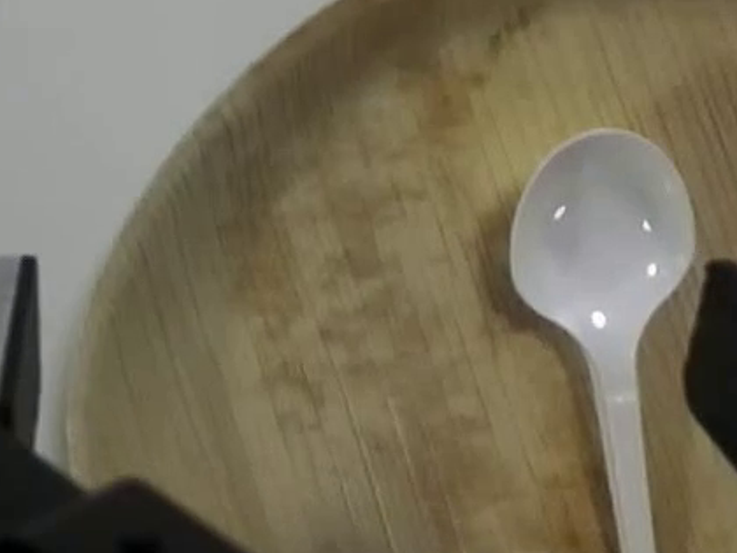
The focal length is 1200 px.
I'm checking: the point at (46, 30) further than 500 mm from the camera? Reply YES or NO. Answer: NO
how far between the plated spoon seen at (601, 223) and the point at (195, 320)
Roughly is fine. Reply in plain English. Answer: In the real scene, the plated spoon seen at (601, 223) and the point at (195, 320) are separated by 92 mm, point to point.
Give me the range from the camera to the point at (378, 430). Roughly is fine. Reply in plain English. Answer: Looking through the camera, the point at (378, 430) is about 307 mm away.
